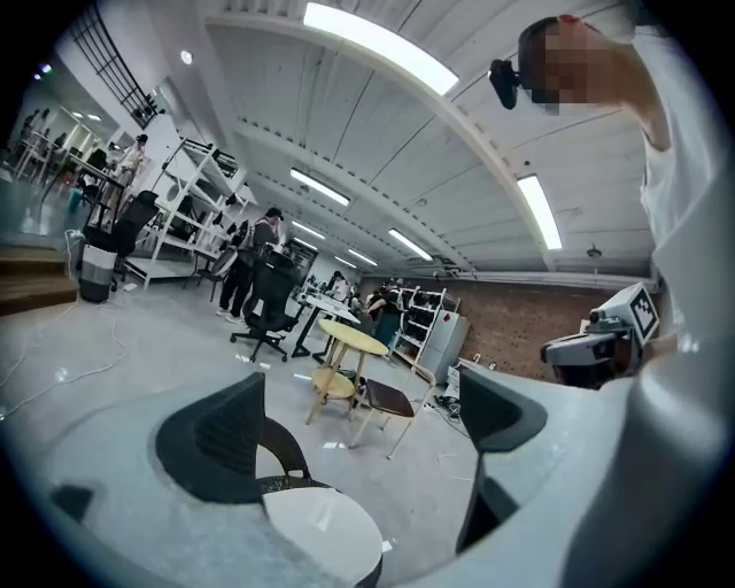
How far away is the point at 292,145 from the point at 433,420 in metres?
4.196

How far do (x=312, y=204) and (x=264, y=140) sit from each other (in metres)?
2.001

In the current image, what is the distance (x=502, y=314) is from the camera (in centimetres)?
279.5

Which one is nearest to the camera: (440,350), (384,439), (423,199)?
(384,439)

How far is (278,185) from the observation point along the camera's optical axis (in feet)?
11.278

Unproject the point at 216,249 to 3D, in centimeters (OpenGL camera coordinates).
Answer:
(-302.7, 75.7, -278.1)

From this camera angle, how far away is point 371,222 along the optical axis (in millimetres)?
3813

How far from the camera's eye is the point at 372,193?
2664mm

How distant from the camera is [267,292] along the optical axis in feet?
4.537

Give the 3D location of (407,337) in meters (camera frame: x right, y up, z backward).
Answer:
(0.983, -1.215, -4.035)

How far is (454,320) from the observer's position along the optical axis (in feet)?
10.320

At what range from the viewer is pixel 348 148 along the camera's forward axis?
1950mm

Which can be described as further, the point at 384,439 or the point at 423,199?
the point at 423,199

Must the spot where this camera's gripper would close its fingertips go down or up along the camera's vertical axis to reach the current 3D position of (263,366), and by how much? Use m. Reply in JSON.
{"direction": "down", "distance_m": 0.686}

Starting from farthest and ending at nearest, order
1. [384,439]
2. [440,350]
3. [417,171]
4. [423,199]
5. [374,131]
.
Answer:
[440,350]
[423,199]
[417,171]
[374,131]
[384,439]

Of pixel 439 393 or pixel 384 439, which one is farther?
pixel 439 393

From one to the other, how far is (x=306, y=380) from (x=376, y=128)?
2.775 m

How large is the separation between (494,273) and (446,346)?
1.729 m

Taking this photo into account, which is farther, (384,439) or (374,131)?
(374,131)

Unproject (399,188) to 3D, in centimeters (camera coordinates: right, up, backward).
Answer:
(49.6, 151.2, -240.9)

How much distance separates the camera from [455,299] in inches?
151.99

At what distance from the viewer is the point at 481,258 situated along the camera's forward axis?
3.184 meters

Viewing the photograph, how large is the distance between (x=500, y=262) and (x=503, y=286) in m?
0.496

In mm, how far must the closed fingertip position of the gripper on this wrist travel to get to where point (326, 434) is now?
1309

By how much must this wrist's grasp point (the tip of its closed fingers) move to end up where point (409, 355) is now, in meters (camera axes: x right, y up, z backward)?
(1.015, -1.586, -3.789)

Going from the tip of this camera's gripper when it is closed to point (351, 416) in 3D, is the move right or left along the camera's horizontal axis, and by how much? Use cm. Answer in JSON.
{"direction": "left", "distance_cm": 13.3}

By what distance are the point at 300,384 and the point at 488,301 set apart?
3.658 meters
